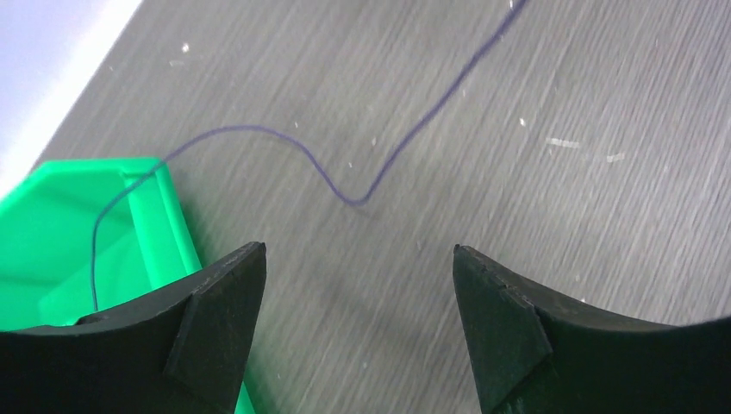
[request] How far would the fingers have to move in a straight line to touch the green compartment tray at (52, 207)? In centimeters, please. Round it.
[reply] 23 centimeters
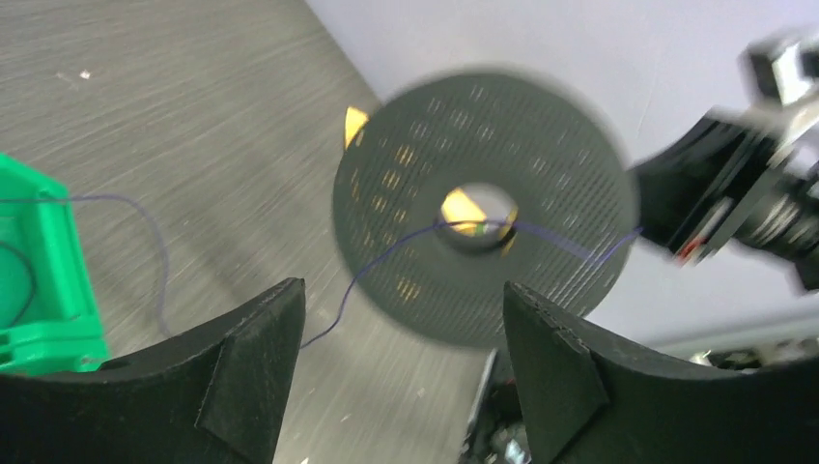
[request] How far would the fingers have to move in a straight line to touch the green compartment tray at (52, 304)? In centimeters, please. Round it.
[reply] 28 centimeters
